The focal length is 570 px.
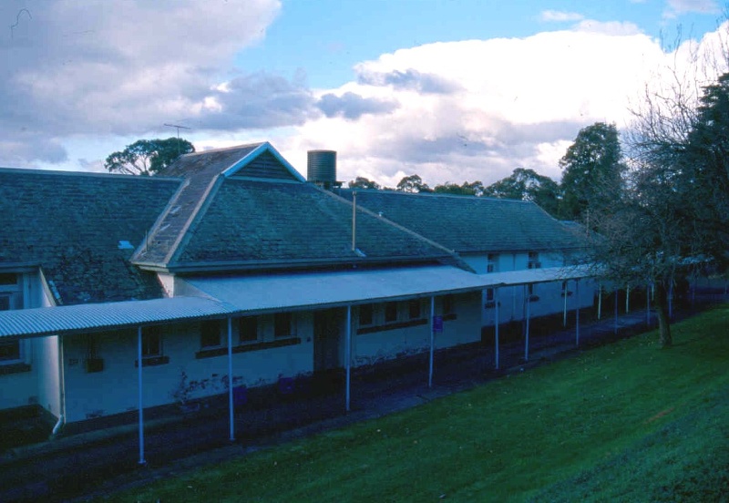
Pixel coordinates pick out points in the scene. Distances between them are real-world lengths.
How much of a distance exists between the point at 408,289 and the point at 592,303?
19.0 meters

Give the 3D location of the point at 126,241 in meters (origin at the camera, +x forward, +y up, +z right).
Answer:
(15.40, 0.26, -6.39)

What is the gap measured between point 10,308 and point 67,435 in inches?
131

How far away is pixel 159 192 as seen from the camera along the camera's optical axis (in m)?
18.2

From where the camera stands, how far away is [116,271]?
14.2 metres

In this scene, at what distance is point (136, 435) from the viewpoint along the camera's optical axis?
12070 mm

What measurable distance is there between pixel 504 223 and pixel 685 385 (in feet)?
53.8

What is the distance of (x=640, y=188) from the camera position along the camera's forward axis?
1460 centimetres

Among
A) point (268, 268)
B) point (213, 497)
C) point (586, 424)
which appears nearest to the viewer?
point (213, 497)

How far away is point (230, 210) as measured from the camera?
1708cm

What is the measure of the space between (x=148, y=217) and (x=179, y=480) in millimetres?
9295

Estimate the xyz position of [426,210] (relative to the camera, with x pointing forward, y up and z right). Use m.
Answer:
(27.33, 1.97, 2.97)

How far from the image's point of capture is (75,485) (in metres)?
9.50

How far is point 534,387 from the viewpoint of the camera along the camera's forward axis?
48.3ft

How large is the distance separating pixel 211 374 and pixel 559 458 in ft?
27.7

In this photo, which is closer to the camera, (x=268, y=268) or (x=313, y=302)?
(x=313, y=302)

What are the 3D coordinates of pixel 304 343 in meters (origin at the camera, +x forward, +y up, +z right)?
(16.05, -2.59, -1.67)

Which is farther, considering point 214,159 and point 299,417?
point 214,159

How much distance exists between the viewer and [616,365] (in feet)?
54.0

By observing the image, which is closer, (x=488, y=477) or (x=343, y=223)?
(x=488, y=477)

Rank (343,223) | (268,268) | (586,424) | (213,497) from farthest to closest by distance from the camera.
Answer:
(343,223), (268,268), (586,424), (213,497)

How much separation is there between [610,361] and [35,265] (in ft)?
51.8

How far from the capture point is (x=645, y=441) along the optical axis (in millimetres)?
8633
